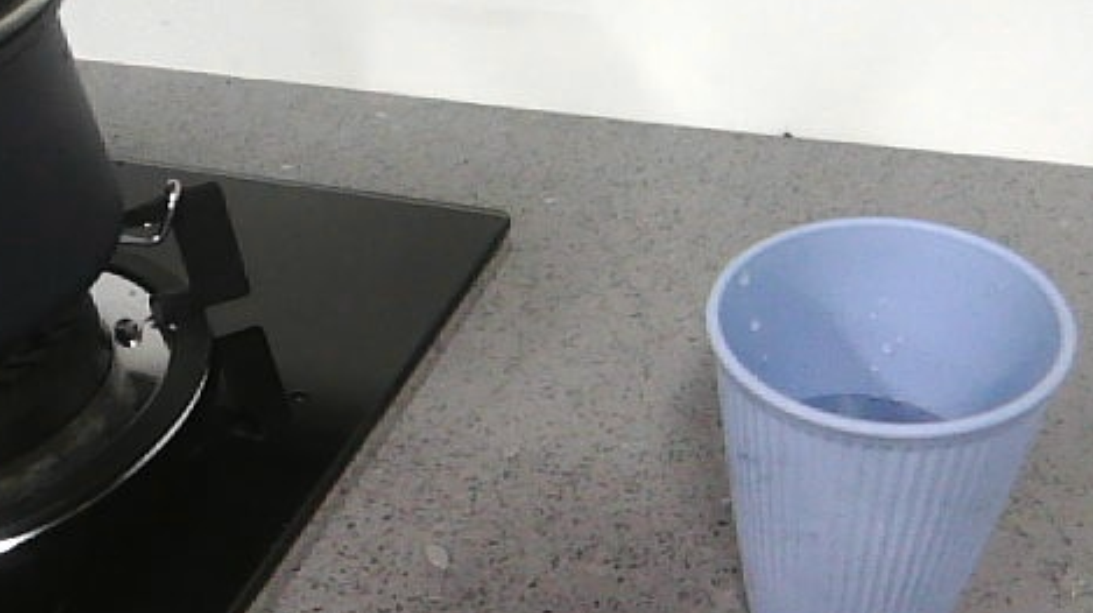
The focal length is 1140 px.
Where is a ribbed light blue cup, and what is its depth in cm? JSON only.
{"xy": [896, 355], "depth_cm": 30.6}
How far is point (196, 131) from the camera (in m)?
0.57
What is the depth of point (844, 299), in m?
0.30
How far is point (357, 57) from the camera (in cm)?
58.7
